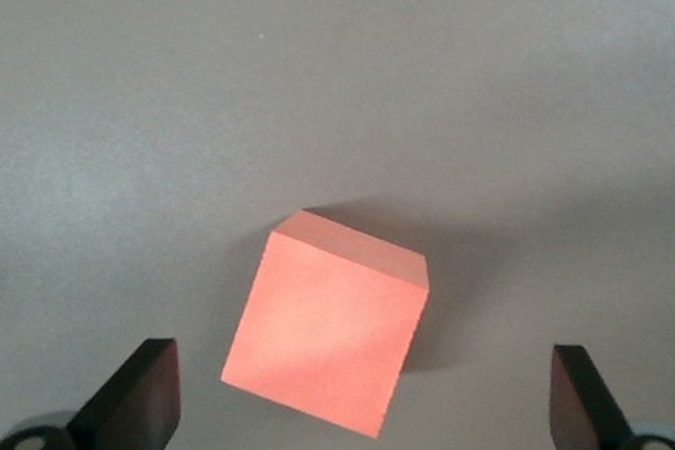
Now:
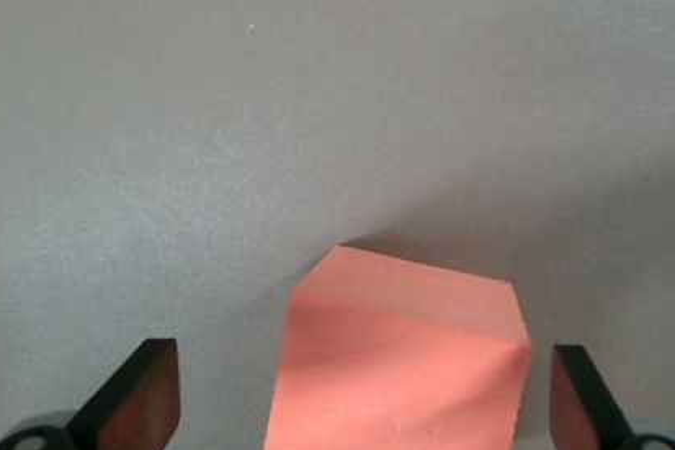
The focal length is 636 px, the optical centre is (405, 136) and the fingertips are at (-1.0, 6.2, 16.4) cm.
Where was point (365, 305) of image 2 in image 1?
[320, 250]
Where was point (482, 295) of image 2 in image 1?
[403, 258]
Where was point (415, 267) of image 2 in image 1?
[356, 233]
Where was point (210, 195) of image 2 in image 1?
[208, 157]
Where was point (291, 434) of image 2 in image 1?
[255, 333]
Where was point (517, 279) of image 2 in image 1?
[429, 253]
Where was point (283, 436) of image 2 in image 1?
[249, 334]
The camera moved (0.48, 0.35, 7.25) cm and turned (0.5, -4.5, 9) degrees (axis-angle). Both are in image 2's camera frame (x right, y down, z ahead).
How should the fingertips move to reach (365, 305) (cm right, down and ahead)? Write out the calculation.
Same point in image 1: (320, 250)
Lens distortion: small
Without the rotation = (320, 250) rotated by (-0.5, 4.5, -9) degrees = (389, 263)
Disparity in y = 263 - 305 = -42 px
Pixels from centre = 263 - 136 = 127 px
Depth = (focal length * move down - pixels from centre * move ahead) / disparity = (636 * 0.35 - 127 * 7.25) / (-42) = (222.6 - 920.75) / (-42) = -698.15 / (-42) = 16.6 cm
Right of the camera = (x - centre x) * depth / focal length = (365 - 405) * 16.6 / 636 = -1.0 cm
Down from the camera = (y - centre y) * depth / focal length = (305 - 136) * 16.6 / 636 = 4.4 cm
Offset = (right, down, depth) - fingertips = (-1.0, 4.4, 16.6) - (-1.0, 6.2, 16.4) = (0.0, -1.8, 0.2) cm
Between the fingers? maybe
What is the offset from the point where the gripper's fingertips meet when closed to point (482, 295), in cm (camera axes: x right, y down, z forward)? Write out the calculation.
Same point in image 1: (403, 258)
Lens distortion: small
Without the rotation = (403, 258) rotated by (-0.5, 4.5, -9) degrees = (473, 259)
Disparity in y = 259 - 295 = -36 px
Pixels from centre = 259 - 136 = 123 px
Depth = (focal length * move down - pixels from centre * move ahead) / disparity = (636 * 0.35 - 123 * 7.25) / (-36) = (222.6 - 891.75) / (-36) = -669.15 / (-36) = 18.6 cm
Right of the camera = (x - centre x) * depth / focal length = (482 - 405) * 18.6 / 636 = 2.3 cm
Down from the camera = (y - centre y) * depth / focal length = (295 - 136) * 18.6 / 636 = 4.7 cm
Offset = (right, down, depth) - fingertips = (2.3, 4.7, 18.6) - (-1.0, 6.2, 16.4) = (3.3, -1.5, 2.2) cm
Between the fingers? no
